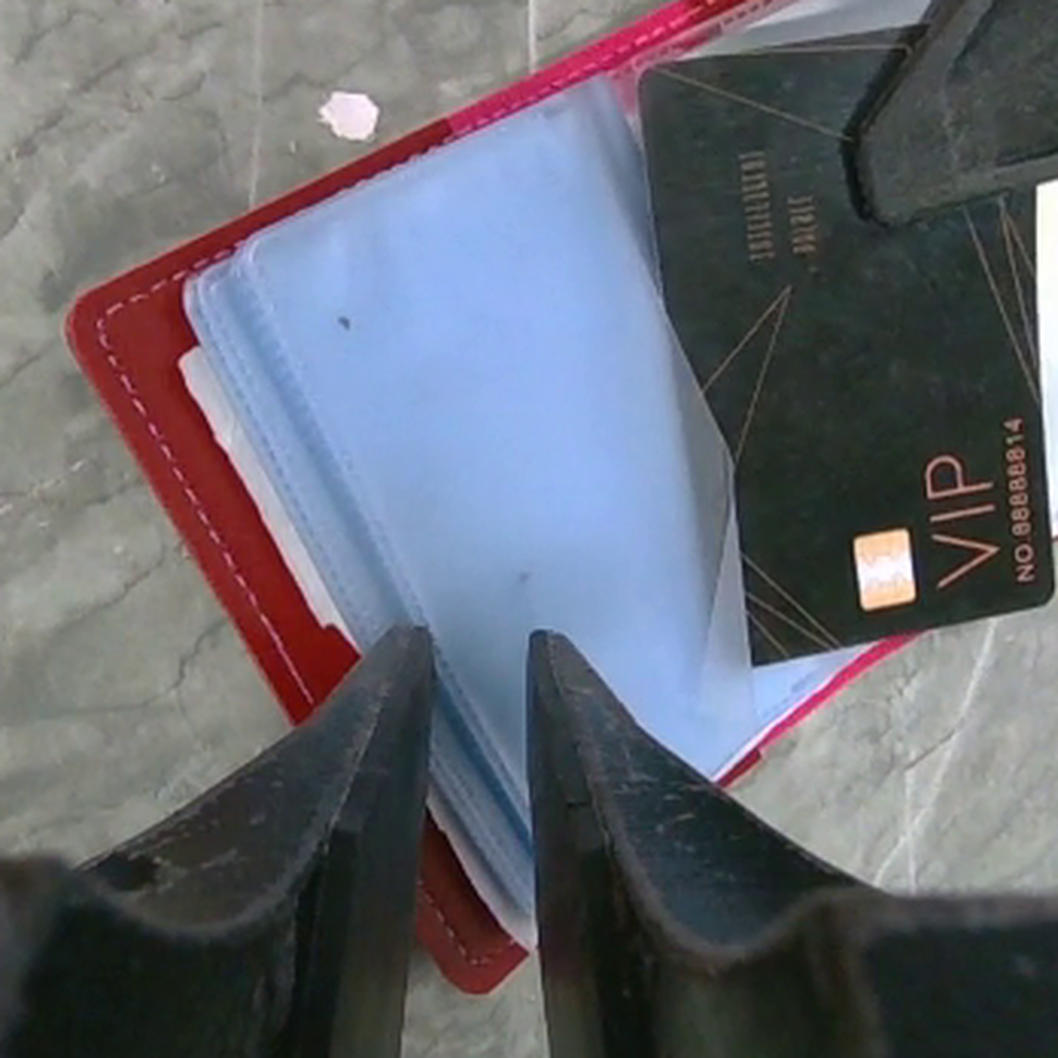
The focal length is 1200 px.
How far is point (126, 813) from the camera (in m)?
0.145
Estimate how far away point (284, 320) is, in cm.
14.0
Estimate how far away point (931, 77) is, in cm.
15.2
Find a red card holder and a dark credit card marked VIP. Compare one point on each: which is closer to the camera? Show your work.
Red card holder: pixel (147, 363), depth: about 14.2 cm
Dark credit card marked VIP: pixel (855, 357), depth: about 16.8 cm
Depths: 14.2 < 16.8
Closer: red card holder
